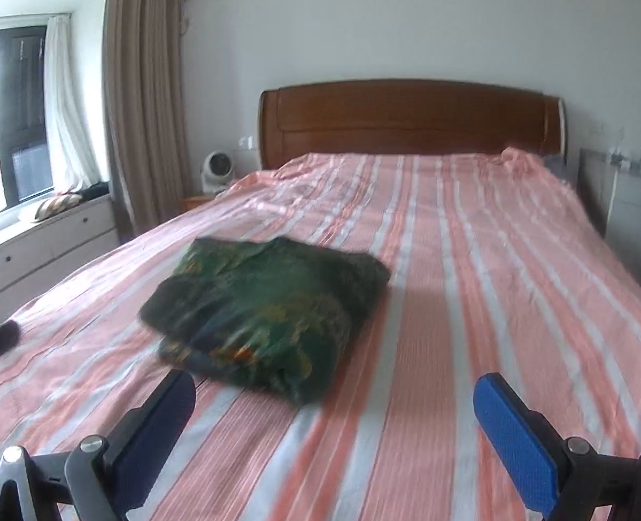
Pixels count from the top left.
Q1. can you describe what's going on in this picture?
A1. it's a bedroom with a large bed covered in pink, orange and white stripes, and a dark green patterned cloth bundle lies on top. two gripper fingers reach in from the bottom corners. a window with curtains is on the left and a wooden headboard stands against the pale wall.

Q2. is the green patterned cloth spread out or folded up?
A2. folded up

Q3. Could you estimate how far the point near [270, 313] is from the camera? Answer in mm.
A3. 388

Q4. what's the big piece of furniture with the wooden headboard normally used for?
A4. it's a bed, used for sleeping and resting.

